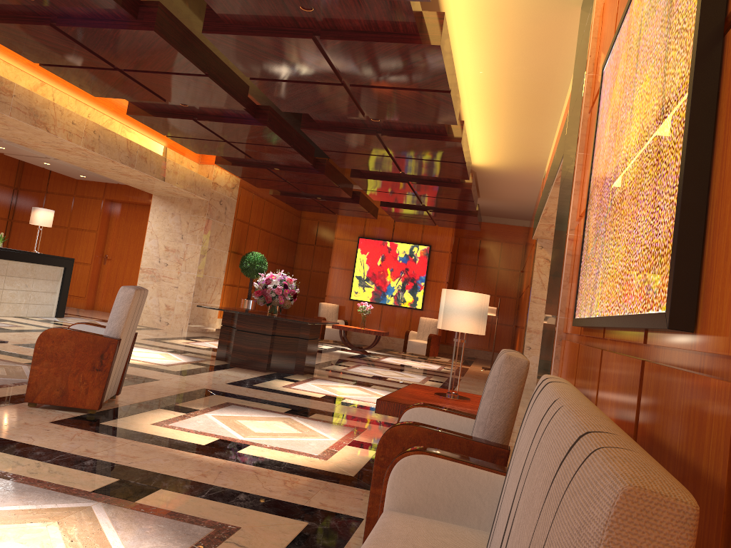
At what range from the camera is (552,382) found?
74.8 inches

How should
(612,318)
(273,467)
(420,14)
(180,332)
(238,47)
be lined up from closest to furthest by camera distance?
1. (612,318)
2. (273,467)
3. (420,14)
4. (238,47)
5. (180,332)

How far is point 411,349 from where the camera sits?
1566 centimetres

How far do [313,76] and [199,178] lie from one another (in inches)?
268

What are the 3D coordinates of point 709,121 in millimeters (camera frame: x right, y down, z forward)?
(808, -299, 1487)

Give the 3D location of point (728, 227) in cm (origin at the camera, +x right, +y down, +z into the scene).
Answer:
(75, -4, 131)

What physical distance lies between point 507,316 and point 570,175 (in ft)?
45.6

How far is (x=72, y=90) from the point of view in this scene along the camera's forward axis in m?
9.29

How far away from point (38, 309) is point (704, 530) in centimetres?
1215

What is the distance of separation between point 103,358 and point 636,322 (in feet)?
13.0

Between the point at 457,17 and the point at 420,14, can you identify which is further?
the point at 457,17

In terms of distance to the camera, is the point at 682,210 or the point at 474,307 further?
the point at 474,307

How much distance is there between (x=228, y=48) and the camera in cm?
596

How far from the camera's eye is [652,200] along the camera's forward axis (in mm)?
1816

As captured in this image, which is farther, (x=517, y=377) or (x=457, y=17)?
(x=457, y=17)

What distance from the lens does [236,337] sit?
8523 millimetres

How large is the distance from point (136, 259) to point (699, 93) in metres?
15.1

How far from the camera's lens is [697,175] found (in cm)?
148

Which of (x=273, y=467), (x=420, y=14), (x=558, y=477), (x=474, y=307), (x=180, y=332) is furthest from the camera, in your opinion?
(x=180, y=332)

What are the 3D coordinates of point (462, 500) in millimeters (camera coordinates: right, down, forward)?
(341, 888, 2230)

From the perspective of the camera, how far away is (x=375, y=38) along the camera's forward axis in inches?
210

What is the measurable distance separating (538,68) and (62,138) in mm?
6395

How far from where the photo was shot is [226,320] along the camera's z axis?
900 centimetres
